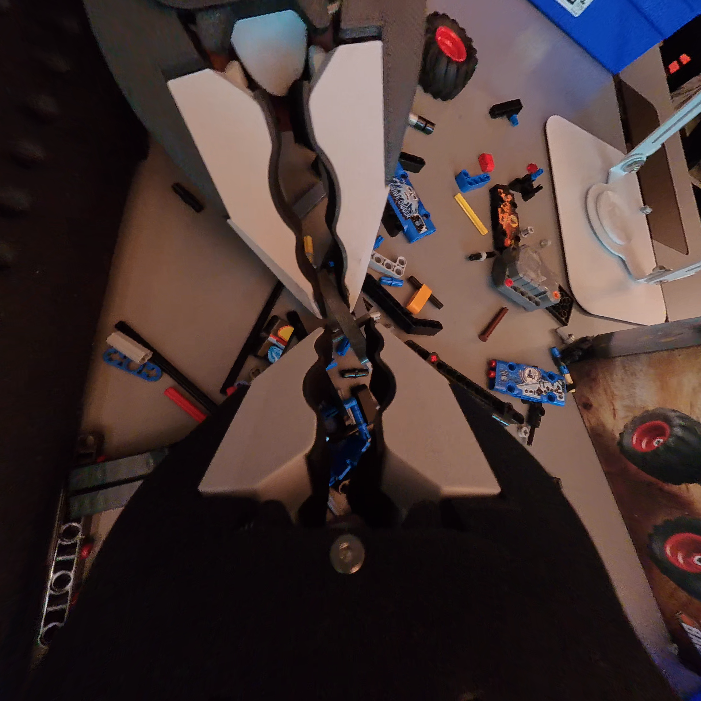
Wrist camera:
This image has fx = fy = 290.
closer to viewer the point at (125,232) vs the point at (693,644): point at (125,232)
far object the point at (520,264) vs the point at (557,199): point at (557,199)
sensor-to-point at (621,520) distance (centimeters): 24.3
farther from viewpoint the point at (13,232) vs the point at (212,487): point at (13,232)
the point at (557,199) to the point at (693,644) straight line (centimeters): 38.4
